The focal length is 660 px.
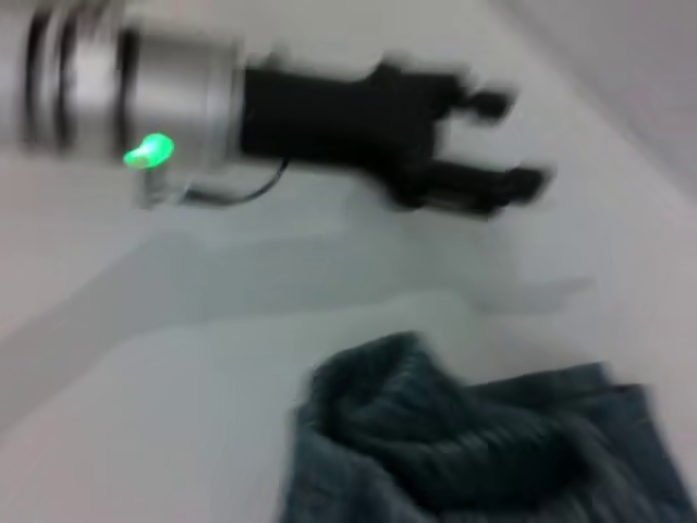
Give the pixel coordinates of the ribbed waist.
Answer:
[436, 447]

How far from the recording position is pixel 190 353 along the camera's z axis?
408mm

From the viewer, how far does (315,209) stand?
1.532 feet

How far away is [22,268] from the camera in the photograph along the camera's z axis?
0.450 metres

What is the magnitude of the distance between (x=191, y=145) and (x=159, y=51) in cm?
4.1

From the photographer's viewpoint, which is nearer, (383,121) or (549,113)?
(383,121)

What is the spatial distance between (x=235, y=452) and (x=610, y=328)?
0.758 ft

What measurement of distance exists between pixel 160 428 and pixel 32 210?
20.2 centimetres

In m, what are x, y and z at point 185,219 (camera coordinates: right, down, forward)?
(-0.121, -0.031, 0.470)

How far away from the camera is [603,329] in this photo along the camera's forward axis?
0.398 metres

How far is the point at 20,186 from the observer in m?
0.490

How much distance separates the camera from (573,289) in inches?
16.33

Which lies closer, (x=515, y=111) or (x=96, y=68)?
(x=96, y=68)

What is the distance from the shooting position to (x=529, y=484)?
0.334m

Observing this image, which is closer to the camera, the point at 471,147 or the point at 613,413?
the point at 613,413

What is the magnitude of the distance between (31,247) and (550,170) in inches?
14.39

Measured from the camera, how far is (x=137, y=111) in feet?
0.920

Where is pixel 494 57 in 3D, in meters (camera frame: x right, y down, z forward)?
(0.112, -0.166, 0.536)
